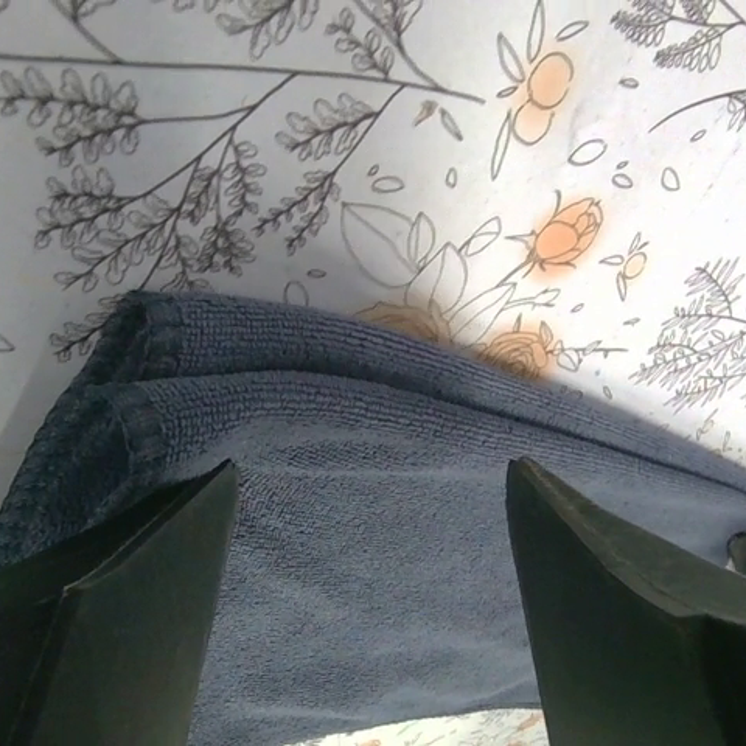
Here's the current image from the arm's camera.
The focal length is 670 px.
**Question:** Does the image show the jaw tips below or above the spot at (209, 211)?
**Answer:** below

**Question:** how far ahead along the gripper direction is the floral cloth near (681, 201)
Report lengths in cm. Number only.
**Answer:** 6.3

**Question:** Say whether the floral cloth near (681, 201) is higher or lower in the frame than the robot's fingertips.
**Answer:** higher

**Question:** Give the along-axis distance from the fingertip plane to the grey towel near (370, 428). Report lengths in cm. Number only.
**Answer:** 0.7

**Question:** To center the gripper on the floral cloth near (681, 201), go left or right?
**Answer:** right

